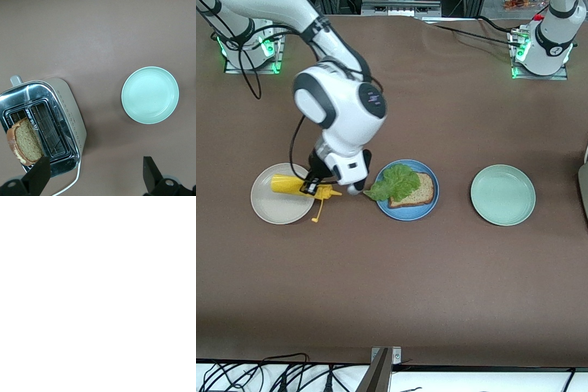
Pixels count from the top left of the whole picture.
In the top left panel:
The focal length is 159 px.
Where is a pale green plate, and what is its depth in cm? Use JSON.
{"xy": [150, 94], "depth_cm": 55.5}
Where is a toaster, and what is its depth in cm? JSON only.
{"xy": [69, 118], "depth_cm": 40.5}
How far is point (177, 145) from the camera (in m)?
0.600
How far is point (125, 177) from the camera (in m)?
0.616
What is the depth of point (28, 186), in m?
0.112
